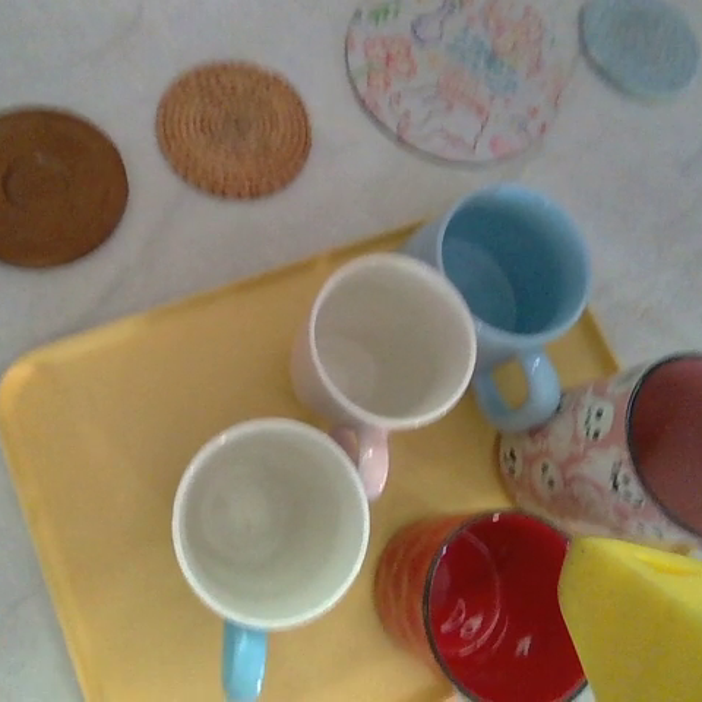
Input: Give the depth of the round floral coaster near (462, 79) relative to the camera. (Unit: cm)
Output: 44 cm
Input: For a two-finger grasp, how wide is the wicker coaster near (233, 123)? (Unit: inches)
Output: 4 in
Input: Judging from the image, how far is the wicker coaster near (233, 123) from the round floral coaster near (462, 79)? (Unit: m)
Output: 0.19 m
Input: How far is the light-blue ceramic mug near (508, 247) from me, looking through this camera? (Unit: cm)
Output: 36 cm
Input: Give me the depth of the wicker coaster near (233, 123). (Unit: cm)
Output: 39 cm
